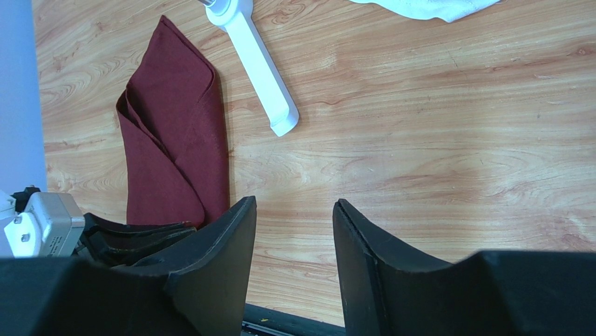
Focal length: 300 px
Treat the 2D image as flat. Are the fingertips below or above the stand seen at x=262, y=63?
Below
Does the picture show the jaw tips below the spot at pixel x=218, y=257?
Nope
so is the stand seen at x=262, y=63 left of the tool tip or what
Yep
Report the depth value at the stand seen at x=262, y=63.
35cm
